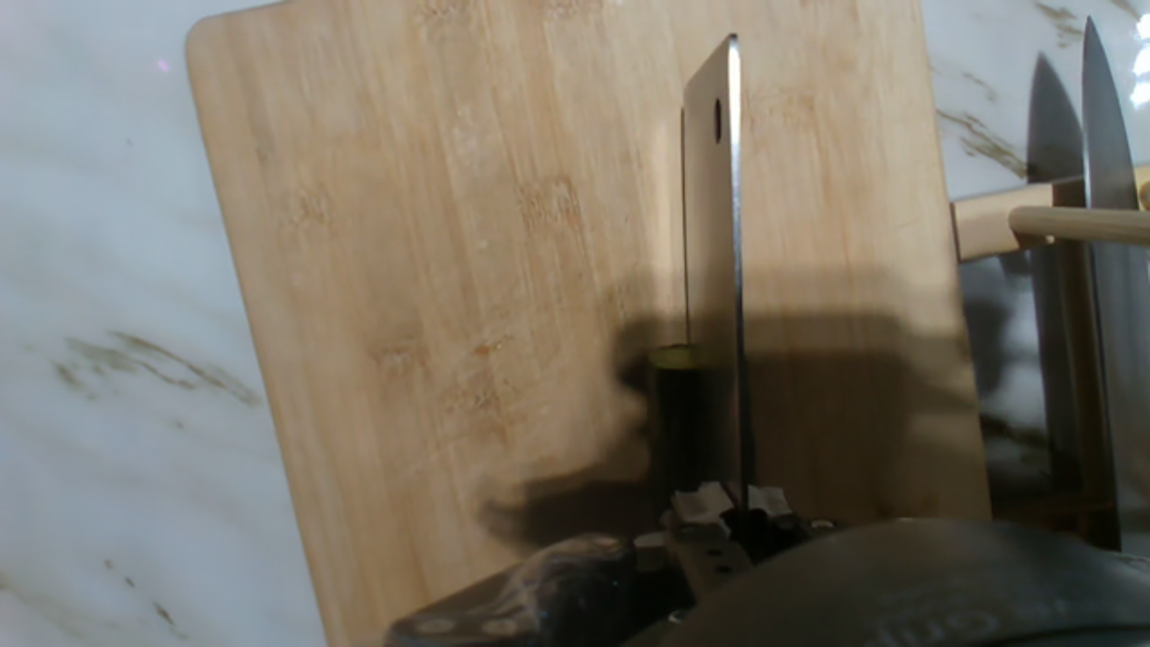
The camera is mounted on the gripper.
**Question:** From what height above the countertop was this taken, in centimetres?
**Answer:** 29 cm

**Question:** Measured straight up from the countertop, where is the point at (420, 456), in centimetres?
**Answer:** 2 cm

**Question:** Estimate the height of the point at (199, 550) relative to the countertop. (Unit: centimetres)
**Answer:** 0 cm

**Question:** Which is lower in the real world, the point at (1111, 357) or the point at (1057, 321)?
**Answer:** the point at (1057, 321)

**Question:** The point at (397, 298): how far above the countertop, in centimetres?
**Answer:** 2 cm

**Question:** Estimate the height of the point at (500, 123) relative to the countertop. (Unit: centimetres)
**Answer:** 2 cm

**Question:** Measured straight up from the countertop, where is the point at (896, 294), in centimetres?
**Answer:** 2 cm

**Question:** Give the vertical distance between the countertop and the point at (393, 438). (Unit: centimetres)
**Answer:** 2 cm

